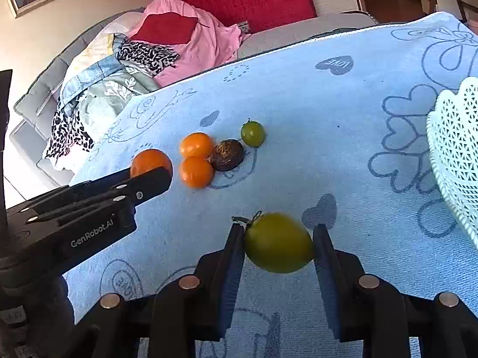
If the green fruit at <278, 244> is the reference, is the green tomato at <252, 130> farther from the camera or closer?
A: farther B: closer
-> A
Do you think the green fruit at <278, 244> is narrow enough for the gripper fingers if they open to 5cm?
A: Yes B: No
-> A
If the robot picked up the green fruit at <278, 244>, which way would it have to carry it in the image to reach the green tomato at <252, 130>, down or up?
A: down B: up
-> B
